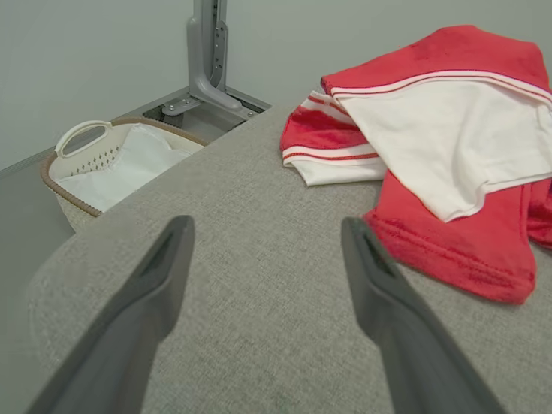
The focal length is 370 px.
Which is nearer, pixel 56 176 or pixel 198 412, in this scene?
pixel 198 412

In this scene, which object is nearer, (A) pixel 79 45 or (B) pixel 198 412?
(B) pixel 198 412

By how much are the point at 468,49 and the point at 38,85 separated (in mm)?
668

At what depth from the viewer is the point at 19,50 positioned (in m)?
0.57

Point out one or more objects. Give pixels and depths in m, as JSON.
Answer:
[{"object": "garment", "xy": [451, 154], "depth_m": 0.249}]

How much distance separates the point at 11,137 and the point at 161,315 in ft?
2.38

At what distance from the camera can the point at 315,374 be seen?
0.17 m

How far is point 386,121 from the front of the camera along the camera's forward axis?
264 millimetres

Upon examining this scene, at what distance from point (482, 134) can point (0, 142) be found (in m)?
0.73

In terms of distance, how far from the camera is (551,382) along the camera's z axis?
0.18 meters

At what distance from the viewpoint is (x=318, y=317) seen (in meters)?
0.19

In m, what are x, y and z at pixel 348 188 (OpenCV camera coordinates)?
(0.052, -0.013, 0.264)

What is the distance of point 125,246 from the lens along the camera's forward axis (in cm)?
21.6

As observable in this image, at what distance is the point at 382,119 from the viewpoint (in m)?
0.27

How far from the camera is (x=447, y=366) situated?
0.07m

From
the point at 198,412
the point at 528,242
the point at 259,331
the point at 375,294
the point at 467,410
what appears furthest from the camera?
the point at 528,242

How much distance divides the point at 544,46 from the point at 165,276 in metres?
0.74

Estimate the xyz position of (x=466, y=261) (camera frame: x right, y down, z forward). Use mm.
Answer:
(105, 30, 206)
